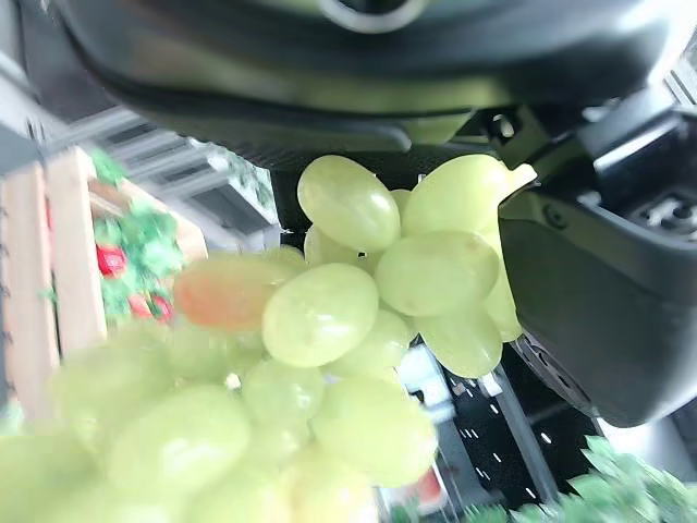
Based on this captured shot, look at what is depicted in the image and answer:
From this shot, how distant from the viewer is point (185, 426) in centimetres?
7.1

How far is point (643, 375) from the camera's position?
0.223 ft

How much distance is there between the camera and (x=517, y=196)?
66 millimetres

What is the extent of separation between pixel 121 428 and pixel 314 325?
0.152 ft

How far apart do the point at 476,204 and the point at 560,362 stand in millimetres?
43

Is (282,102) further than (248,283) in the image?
No

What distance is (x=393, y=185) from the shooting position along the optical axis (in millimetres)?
97

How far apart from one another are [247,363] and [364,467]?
0.123 feet

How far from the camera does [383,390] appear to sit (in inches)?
3.27

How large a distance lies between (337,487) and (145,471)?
41mm

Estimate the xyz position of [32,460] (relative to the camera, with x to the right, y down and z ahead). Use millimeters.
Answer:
(-73, 41, 71)

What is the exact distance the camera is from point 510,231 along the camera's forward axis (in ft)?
0.238

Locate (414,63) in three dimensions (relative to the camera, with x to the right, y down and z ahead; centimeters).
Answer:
(0.7, -2.9, 4.6)

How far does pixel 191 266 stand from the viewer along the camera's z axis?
0.083 meters

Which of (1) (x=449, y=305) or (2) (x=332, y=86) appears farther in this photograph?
(1) (x=449, y=305)

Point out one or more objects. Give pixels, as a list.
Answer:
- green grapes (338,315)

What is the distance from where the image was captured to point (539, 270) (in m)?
0.072

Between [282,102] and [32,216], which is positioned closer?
[282,102]
